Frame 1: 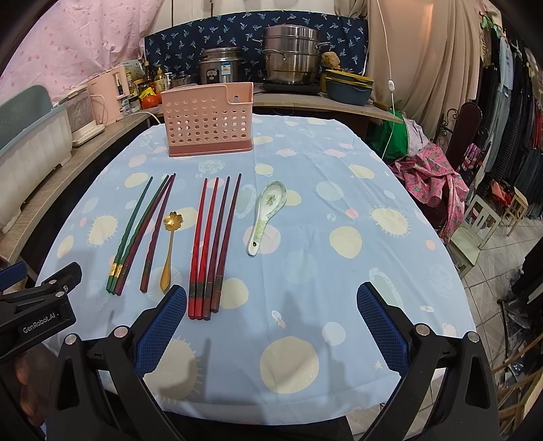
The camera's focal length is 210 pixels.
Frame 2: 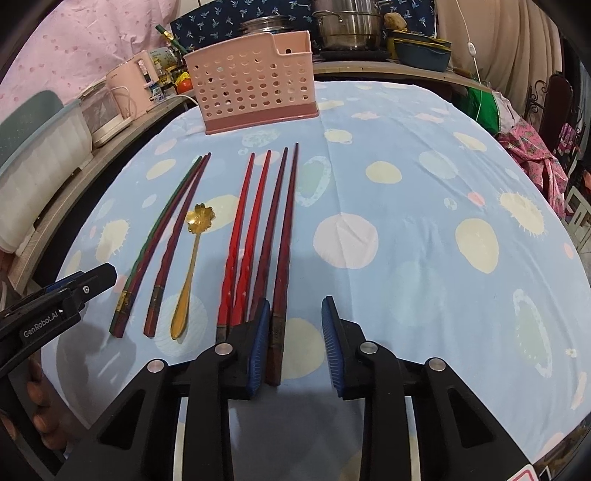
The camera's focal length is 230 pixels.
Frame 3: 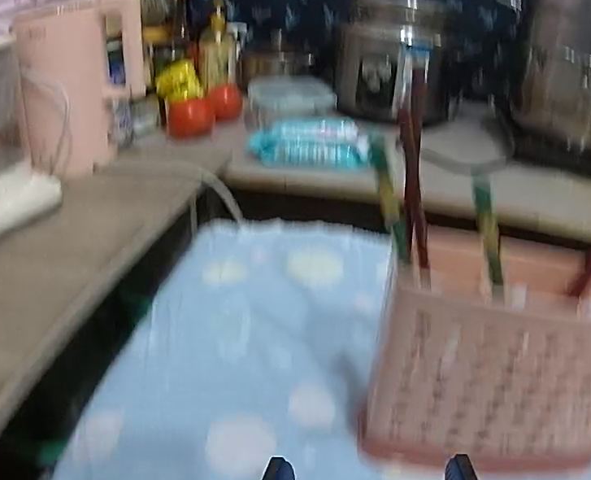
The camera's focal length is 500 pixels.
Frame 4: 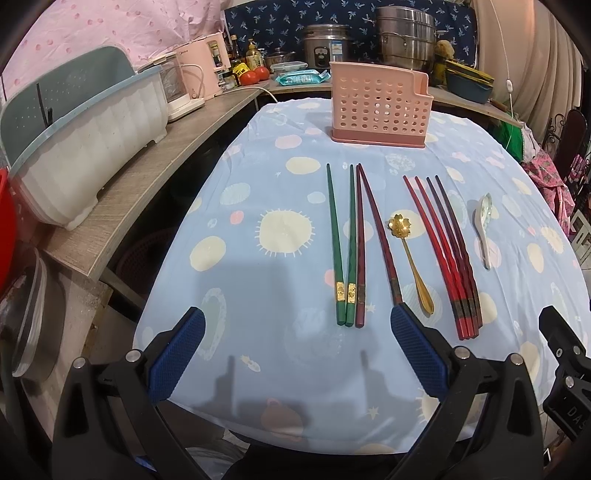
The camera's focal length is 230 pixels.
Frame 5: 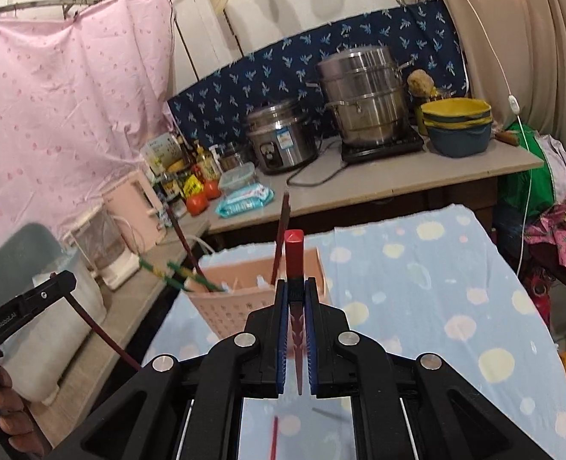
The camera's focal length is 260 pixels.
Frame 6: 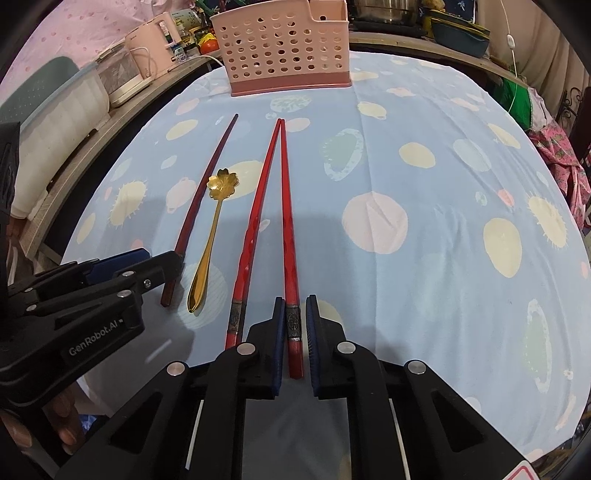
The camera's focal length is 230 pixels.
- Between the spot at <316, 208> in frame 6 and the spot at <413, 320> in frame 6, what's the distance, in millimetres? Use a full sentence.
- Taking depth into account, the spot at <316, 208> in frame 6 and the spot at <413, 320> in frame 6 are 99 millimeters apart.
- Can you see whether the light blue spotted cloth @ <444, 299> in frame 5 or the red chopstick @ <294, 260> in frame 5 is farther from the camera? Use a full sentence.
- Comparing the light blue spotted cloth @ <444, 299> in frame 5 with the red chopstick @ <294, 260> in frame 5, the object at greater depth is the light blue spotted cloth.
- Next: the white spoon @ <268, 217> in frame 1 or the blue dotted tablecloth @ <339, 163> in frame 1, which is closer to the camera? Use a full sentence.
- Out of the white spoon @ <268, 217> in frame 1 and the blue dotted tablecloth @ <339, 163> in frame 1, closest to the camera is the white spoon.
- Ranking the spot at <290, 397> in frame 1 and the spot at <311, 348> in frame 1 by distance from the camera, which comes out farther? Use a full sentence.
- When the spot at <290, 397> in frame 1 and the spot at <311, 348> in frame 1 are compared by camera distance, the farther is the spot at <311, 348> in frame 1.
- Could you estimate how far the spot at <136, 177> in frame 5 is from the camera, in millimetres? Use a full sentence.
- Measured from the camera, the spot at <136, 177> in frame 5 is 734 millimeters away.
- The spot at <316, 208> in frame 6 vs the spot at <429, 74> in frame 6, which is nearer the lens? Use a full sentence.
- Of the spot at <429, 74> in frame 6 and the spot at <316, 208> in frame 6, the one nearer the lens is the spot at <316, 208> in frame 6.
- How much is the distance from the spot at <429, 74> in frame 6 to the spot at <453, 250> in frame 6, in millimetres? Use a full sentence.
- Going straight from the spot at <429, 74> in frame 6 to the spot at <453, 250> in frame 6 covers 415 millimeters.
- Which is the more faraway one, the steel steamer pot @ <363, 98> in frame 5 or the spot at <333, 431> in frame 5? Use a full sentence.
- Between the steel steamer pot @ <363, 98> in frame 5 and the spot at <333, 431> in frame 5, the one lying at greater depth is the steel steamer pot @ <363, 98> in frame 5.
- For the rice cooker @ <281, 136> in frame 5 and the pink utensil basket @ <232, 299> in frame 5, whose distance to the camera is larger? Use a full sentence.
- As for the rice cooker @ <281, 136> in frame 5 and the pink utensil basket @ <232, 299> in frame 5, the farther away is the rice cooker.
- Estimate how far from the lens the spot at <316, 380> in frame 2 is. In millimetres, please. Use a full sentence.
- Measured from the camera, the spot at <316, 380> in frame 2 is 105 millimeters away.
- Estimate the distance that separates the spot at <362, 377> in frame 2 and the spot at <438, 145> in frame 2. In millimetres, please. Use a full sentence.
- The Euclidean distance from the spot at <362, 377> in frame 2 to the spot at <438, 145> in frame 2 measures 273 millimeters.
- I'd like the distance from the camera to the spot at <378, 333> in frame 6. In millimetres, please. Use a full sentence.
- Seen from the camera, the spot at <378, 333> in frame 6 lies at a depth of 112 millimeters.
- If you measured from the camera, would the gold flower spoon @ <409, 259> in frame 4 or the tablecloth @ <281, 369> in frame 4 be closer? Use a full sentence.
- Between the gold flower spoon @ <409, 259> in frame 4 and the tablecloth @ <281, 369> in frame 4, the one closer to the camera is the tablecloth.
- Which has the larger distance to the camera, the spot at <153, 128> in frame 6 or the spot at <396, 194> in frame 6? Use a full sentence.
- Comparing the spot at <396, 194> in frame 6 and the spot at <153, 128> in frame 6, the more distant object is the spot at <153, 128> in frame 6.
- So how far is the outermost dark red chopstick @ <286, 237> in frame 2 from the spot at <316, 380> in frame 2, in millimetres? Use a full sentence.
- The spot at <316, 380> in frame 2 lies at a distance from the outermost dark red chopstick @ <286, 237> in frame 2 of about 100 millimeters.
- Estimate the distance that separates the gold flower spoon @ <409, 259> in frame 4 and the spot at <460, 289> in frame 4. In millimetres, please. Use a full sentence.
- The distance of the gold flower spoon @ <409, 259> in frame 4 from the spot at <460, 289> in frame 4 is about 66 millimeters.
